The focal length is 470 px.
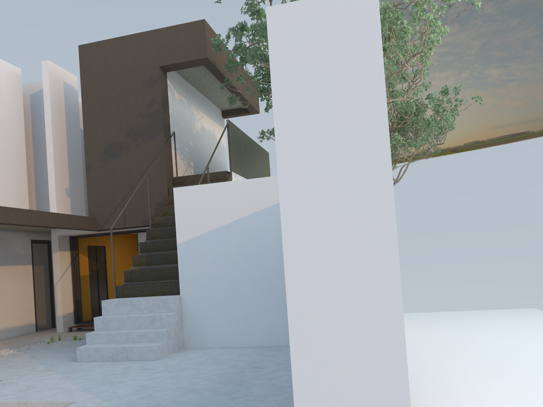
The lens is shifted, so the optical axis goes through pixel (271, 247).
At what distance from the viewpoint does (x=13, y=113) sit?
1002 cm

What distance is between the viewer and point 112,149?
9.22 metres

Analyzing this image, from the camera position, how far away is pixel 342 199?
6.51 ft

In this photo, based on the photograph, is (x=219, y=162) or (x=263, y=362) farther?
(x=219, y=162)

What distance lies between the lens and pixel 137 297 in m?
6.79

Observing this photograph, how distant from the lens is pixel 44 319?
34.6 feet

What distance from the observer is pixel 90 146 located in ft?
30.7

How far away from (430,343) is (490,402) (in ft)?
12.7

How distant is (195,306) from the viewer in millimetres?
6464

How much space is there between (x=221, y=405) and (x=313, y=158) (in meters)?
2.45

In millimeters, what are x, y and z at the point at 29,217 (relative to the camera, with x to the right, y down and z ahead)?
(-3923, -499, 7603)

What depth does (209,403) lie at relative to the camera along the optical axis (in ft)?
12.5

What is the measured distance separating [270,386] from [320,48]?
3036 mm

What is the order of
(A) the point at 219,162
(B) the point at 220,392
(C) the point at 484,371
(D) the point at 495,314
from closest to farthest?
(B) the point at 220,392 → (C) the point at 484,371 → (A) the point at 219,162 → (D) the point at 495,314

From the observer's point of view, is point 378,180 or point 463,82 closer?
point 378,180

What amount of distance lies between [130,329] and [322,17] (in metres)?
5.22

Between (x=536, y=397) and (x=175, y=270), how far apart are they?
505cm

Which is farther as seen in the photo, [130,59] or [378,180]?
[130,59]

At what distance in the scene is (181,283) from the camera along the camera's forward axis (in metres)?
6.52

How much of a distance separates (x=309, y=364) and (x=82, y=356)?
16.0 ft

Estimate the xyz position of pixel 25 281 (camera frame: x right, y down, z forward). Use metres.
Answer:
(-5.25, 0.71, 10.00)

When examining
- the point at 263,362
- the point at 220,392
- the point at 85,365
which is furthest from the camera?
the point at 85,365

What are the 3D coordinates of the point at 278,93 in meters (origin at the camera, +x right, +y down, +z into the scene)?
(0.03, -0.68, 2.06)
